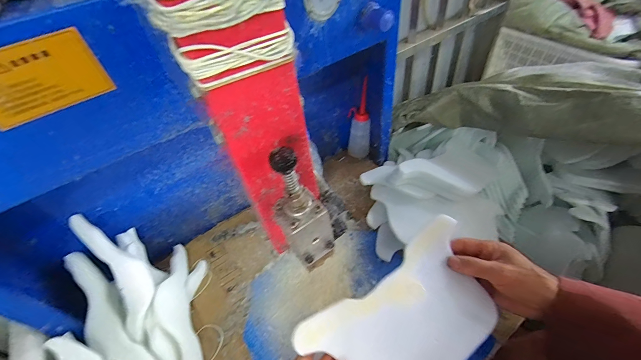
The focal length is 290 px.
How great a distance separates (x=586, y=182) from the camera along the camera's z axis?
0.595 metres

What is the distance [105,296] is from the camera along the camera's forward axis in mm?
457

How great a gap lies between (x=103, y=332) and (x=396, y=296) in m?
0.432

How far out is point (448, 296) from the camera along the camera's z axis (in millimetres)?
366

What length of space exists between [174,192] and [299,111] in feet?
1.366

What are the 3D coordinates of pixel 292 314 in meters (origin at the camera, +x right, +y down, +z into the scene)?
(-0.047, 0.226, 0.487)

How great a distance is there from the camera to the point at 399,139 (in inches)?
31.46

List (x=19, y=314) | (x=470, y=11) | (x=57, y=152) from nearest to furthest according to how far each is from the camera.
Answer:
1. (x=57, y=152)
2. (x=19, y=314)
3. (x=470, y=11)

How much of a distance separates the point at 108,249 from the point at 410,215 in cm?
50.2

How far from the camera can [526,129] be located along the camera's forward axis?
552 mm

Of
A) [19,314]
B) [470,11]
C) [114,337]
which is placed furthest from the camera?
[470,11]

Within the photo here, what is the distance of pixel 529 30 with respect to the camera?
1.707 meters

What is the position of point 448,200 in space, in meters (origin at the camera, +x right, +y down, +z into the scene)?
(0.242, 0.038, 0.551)

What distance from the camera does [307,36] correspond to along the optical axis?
1.294 ft

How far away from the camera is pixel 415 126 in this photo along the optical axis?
0.744 m

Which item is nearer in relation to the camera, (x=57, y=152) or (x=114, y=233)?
(x=57, y=152)

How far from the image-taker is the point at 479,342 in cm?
33.3

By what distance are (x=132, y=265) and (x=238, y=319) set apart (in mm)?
190

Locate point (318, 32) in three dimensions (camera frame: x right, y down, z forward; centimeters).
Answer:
(-0.3, -20.3, 40.0)

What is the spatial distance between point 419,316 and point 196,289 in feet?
1.275

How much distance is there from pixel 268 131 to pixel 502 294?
34.9cm

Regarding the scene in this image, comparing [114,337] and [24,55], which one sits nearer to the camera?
[24,55]

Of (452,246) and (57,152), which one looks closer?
(57,152)
